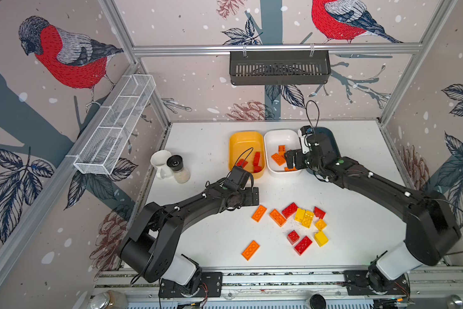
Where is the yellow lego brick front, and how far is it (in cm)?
(321, 239), 82.7 cm
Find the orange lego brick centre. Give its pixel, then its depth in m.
(275, 214), 0.898 m
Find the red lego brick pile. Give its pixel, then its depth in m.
(287, 212), 0.892 m
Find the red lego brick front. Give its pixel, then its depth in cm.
(302, 246), 81.6 cm
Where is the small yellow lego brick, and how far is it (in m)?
(321, 224), 0.868 m
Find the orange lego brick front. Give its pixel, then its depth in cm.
(250, 249), 81.4 cm
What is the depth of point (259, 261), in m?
0.804
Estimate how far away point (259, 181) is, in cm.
100.0
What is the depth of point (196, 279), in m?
0.655
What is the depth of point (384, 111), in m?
1.220
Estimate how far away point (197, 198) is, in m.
0.573
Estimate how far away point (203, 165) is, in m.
1.068
